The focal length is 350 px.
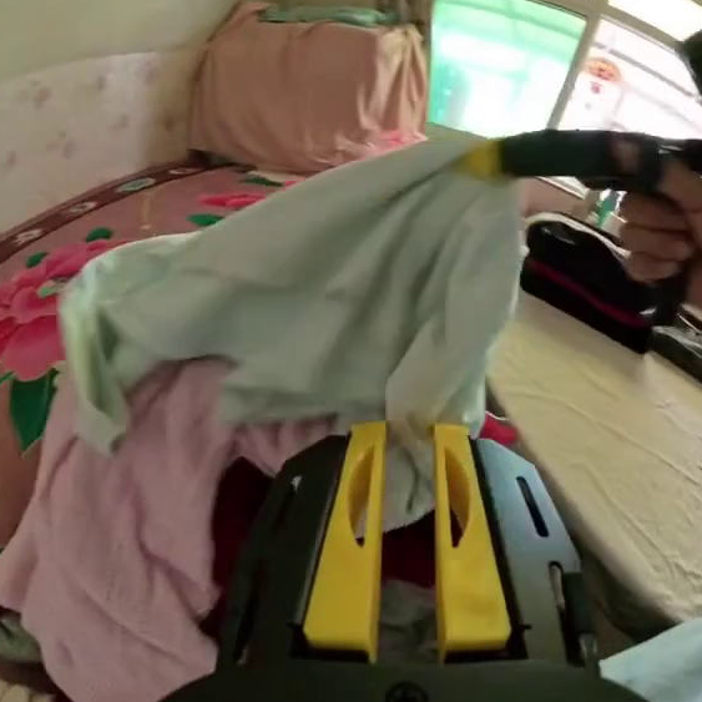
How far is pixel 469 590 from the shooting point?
2.29 inches

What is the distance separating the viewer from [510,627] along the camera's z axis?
0.162 ft

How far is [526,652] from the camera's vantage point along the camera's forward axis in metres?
0.042

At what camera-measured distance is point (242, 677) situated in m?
0.041

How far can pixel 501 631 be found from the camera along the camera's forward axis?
1.90 inches

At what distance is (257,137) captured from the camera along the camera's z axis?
1.271m

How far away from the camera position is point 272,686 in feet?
0.128

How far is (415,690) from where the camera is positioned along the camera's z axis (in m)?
0.037
